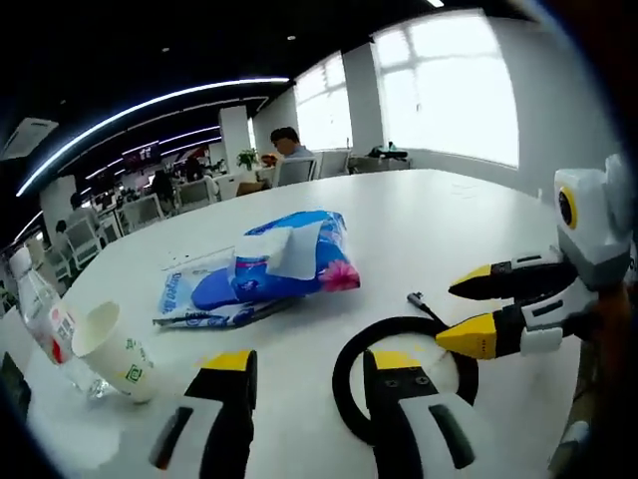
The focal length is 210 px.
depth of the point at (450, 136): 163.7 centimeters
the point at (157, 355) distance from viewpoint: 17.3 centimeters
the point at (423, 339) distance to camera: 17.8 centimeters
depth of the point at (345, 349): 17.6 centimeters
the point at (321, 101) distance from viewpoint: 335.8 centimeters
